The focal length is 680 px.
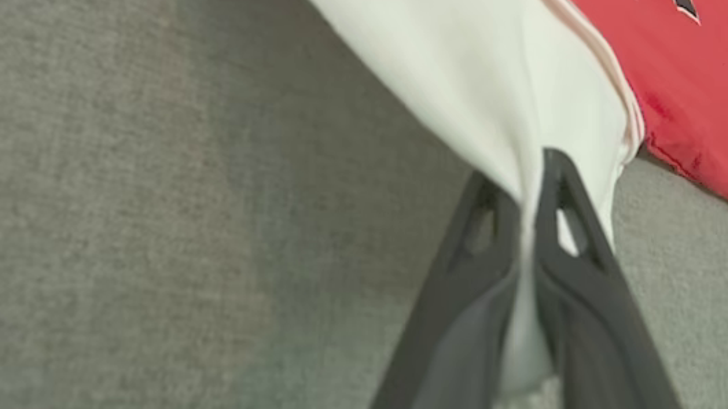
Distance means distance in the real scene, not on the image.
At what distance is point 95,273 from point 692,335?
0.207 m

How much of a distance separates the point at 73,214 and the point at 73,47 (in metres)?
0.030

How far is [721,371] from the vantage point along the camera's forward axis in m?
0.243

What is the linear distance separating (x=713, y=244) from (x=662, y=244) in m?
0.045

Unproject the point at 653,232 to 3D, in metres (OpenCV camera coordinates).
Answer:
(0.109, 0.011, 0.243)

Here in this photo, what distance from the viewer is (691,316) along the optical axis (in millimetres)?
243

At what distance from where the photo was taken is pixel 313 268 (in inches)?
5.57

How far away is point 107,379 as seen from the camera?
0.116 metres

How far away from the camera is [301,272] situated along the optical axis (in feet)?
0.458

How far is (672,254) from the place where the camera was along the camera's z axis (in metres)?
0.248

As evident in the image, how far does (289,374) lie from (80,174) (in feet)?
0.166

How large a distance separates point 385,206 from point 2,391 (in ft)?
0.255

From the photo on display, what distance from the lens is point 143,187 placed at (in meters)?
0.126

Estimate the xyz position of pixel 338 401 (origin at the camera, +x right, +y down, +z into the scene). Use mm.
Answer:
(-4, 38, 138)

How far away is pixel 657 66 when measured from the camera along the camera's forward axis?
0.266m

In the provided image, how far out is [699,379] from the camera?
232 millimetres

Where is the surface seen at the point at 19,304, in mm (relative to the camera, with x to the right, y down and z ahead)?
(-50, 14, 112)
